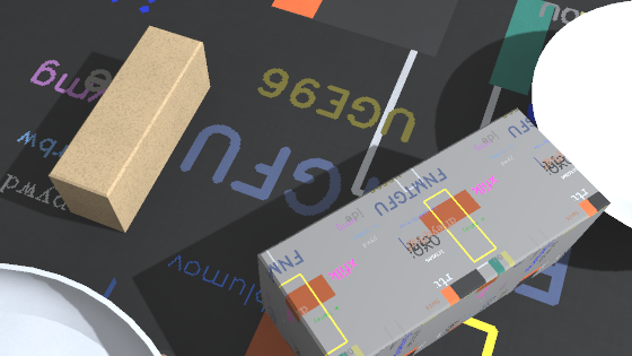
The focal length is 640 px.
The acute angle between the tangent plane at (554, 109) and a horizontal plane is 43°.
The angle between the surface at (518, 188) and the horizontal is 0°.
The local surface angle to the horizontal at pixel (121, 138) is 0°.
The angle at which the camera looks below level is 58°.
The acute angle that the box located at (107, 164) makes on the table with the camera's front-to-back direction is 17°.
